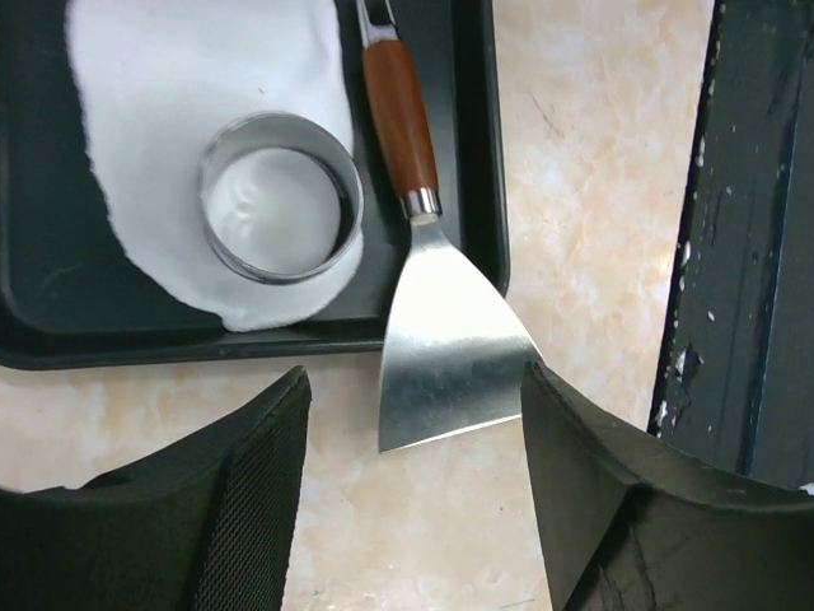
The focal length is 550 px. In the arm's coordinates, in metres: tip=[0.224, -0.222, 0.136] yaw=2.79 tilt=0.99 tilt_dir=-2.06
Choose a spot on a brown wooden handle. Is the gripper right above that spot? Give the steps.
Brown wooden handle: at (397, 111)
Spot straight below the gripper: (376, 372)
Gap right in the picture ≈ 0.008 m
Gap up in the picture ≈ 0.122 m
Picture right, in the arm's axes = (cos(yaw), sin(yaw)) = (cos(2.79), sin(2.79)) = (-0.939, 0.344)
Picture up, in the arm's axes = (-sin(yaw), cos(yaw)) = (-0.344, -0.939)
Move = gap right × picture right + gap up × picture up = 0.008 × (-0.939, 0.344) + 0.122 × (-0.344, -0.939) = (-0.049, -0.112) m
New position = tip + move = (0.224, -0.222) + (-0.049, -0.112) = (0.175, -0.334) m
Length of the move = √((-0.049)² + (-0.112)²) = 0.122 m
Lined up (within 0.02 m)? 0.122 ≥ 0.02, so no
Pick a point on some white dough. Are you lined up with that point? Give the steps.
White dough: at (183, 64)
Spot straight below the gripper: (376, 372)
Gap right in the picture ≈ -0.090 m
Gap up in the picture ≈ 0.142 m
Picture right, in the arm's axes = (cos(yaw), sin(yaw)) = (cos(2.79), sin(2.79)) = (-0.939, 0.344)
Picture up, in the arm's axes = (-sin(yaw), cos(yaw)) = (-0.344, -0.939)
Move = gap right × picture right + gap up × picture up = -0.090 × (-0.939, 0.344) + 0.142 × (-0.344, -0.939) = (0.036, -0.164) m
New position = tip + move = (0.224, -0.222) + (0.036, -0.164) = (0.260, -0.386) m
Length of the move = √(0.036² + (-0.164)²) = 0.168 m
Lined up (within 0.02 m)? 0.168 ≥ 0.02, so no
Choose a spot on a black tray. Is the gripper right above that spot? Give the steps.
Black tray: at (48, 304)
Spot straight below the gripper: (376, 372)
Gap right in the picture ≈ -0.143 m
Gap up in the picture ≈ 0.029 m
Picture right, in the arm's axes = (cos(yaw), sin(yaw)) = (cos(2.79), sin(2.79)) = (-0.939, 0.344)
Picture up, in the arm's axes = (-sin(yaw), cos(yaw)) = (-0.344, -0.939)
Move = gap right × picture right + gap up × picture up = -0.143 × (-0.939, 0.344) + 0.029 × (-0.344, -0.939) = (0.124, -0.076) m
New position = tip + move = (0.224, -0.222) + (0.124, -0.076) = (0.348, -0.298) m
Length of the move = √(0.124² + (-0.076)²) = 0.145 m
Lined up (within 0.02 m)? 0.145 ≥ 0.02, so no
